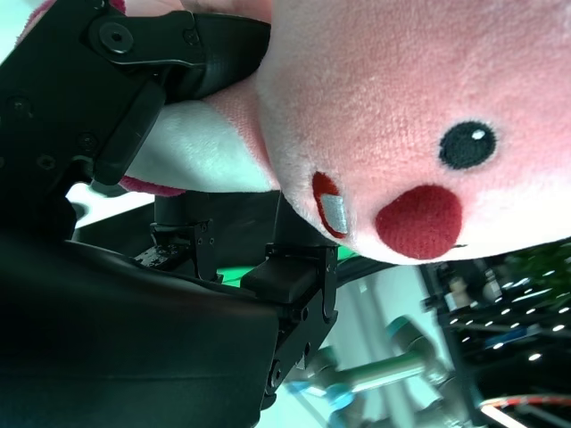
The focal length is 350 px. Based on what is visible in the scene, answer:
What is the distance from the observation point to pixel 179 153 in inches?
3.16

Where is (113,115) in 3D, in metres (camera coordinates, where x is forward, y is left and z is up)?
(0.068, 0.034, 0.020)

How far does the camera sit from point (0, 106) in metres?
0.060

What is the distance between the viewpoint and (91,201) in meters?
0.416

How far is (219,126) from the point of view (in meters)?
0.078

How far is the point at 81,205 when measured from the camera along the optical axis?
16.44 inches

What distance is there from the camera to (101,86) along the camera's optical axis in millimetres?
66

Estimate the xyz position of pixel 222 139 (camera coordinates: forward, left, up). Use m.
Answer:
(0.078, 0.014, 0.017)

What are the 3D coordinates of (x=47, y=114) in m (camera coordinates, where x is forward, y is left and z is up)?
(0.062, 0.043, 0.018)

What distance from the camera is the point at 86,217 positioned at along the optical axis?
0.451 m

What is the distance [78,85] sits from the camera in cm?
6.5

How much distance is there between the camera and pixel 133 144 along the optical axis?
0.070 metres
